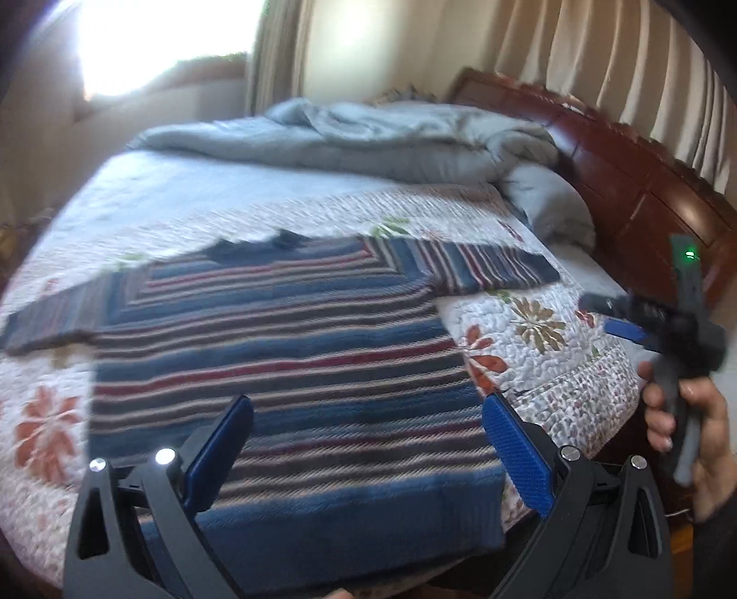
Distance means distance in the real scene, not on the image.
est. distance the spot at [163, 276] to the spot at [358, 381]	0.377 metres.
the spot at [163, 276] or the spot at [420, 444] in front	The spot at [420, 444].
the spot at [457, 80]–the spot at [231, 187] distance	1.559 metres.
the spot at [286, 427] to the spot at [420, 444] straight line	0.148 metres.
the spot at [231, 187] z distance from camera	0.731 metres.
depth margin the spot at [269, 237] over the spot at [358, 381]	0.212 metres.
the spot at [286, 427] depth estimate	0.276 metres.
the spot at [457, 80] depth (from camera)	1.264 metres.
